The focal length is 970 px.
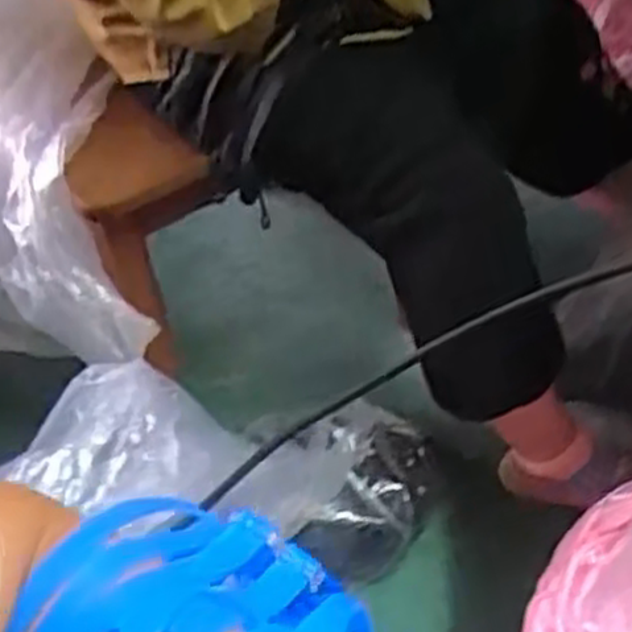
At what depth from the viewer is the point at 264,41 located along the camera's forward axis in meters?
0.89

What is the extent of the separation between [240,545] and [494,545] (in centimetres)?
88.5

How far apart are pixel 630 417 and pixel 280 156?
1.828 ft

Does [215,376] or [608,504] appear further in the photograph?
[215,376]

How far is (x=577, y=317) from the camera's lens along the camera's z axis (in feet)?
4.06

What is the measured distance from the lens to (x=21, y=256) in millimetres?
981

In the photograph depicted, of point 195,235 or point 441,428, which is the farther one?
point 195,235

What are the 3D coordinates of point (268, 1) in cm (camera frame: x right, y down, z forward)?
(-3.8, -25.7, 82.6)

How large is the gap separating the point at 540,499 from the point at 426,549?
153 mm

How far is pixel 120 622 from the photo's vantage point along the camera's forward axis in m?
0.27

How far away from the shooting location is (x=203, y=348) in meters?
1.34

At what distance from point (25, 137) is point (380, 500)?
533 mm

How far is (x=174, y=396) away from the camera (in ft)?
3.20

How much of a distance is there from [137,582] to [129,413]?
2.285ft

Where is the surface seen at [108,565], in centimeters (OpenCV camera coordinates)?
(-6.1, 7.4, 28.8)

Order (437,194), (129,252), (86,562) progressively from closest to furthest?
(86,562) < (437,194) < (129,252)

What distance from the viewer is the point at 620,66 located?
4.201 feet

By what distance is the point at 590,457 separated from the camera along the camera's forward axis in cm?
114.0

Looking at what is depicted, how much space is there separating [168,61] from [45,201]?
0.18 metres

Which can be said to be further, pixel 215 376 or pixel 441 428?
pixel 215 376

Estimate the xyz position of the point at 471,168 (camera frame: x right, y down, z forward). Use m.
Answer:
(0.149, -0.140, 0.932)

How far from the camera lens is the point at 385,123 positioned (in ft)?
3.17

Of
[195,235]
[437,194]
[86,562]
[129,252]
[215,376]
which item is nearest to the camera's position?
[86,562]
